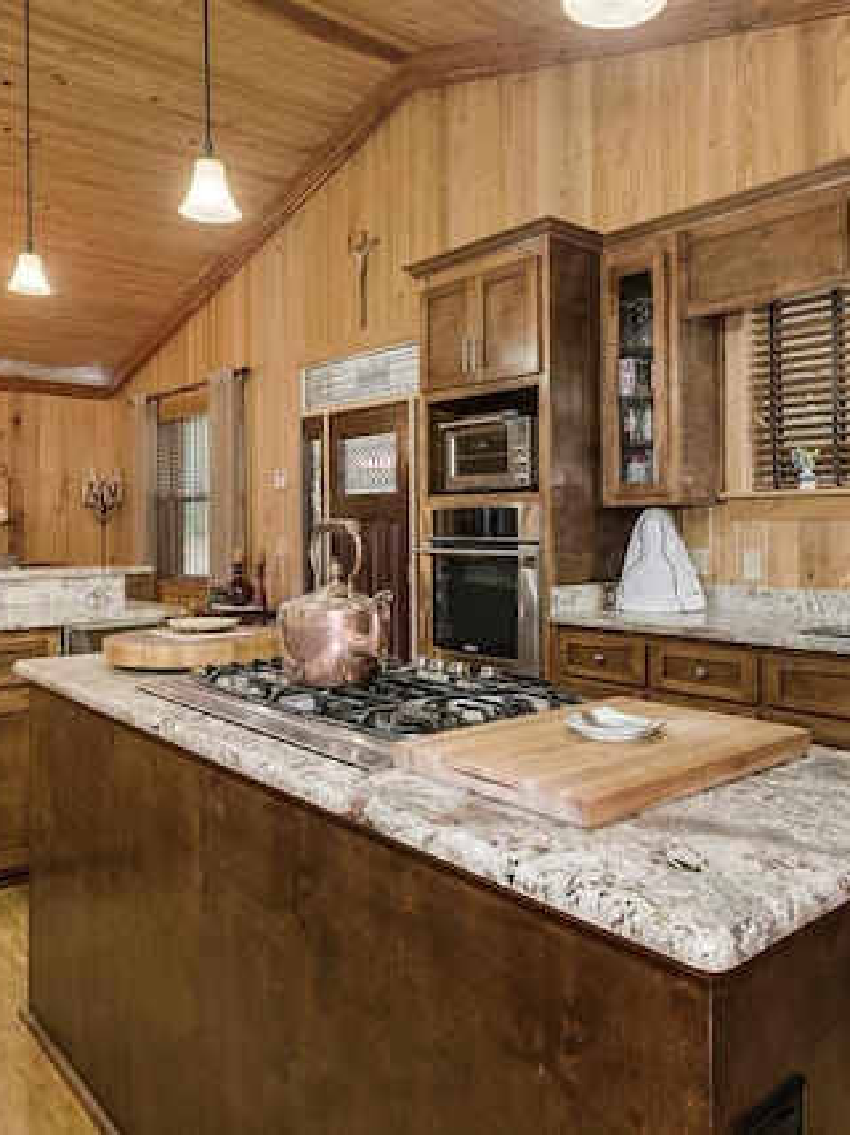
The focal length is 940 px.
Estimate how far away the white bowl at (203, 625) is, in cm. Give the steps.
Edge pixels: (167, 624), (239, 624)
Physical size ≈ 17.6 cm
Size in the image = 239 - 167 = 72 px
Depth = focal length × physical size / size in the image = 940 × 17.6 / 72 = 229.8 cm
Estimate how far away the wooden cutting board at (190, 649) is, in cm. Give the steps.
Edge pixels: (101, 650), (279, 647)
Physical size ≈ 39.6 cm
Size in the image = √((279 - 101)² + (650 - 647)²) = 178 px
Depth = focal length × physical size / size in the image = 940 × 39.6 / 178 = 209.1 cm
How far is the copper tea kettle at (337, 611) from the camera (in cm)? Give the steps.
Edge pixels: (333, 518), (333, 688)
Physical size ≈ 31.5 cm
Size in the image = 688 - 518 = 170 px
Depth = focal length × physical size / size in the image = 940 × 31.5 / 170 = 174.2 cm
